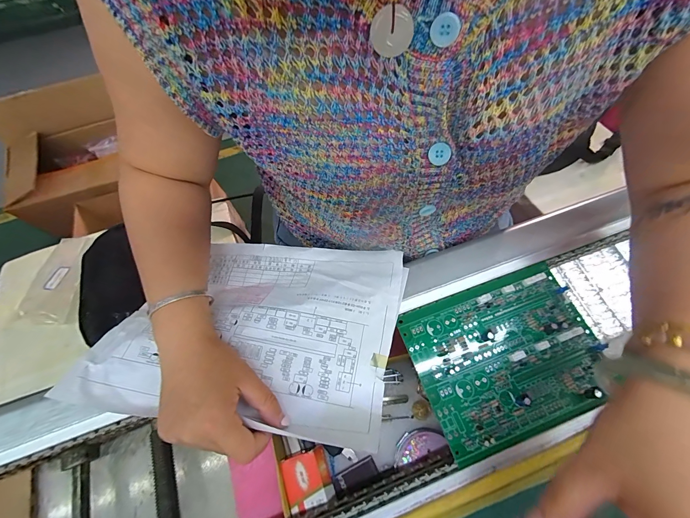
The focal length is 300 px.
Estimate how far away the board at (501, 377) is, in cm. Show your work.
Opposite edges: (425, 395), (585, 321)
Physical span ≈ 17.1 cm
Apparent span = √((585 - 425)² + (395 - 321)²) = 176 px
Distance from the camera = focal length × physical span / apparent span = 300 × 17.1 / 176 = 29.1 cm
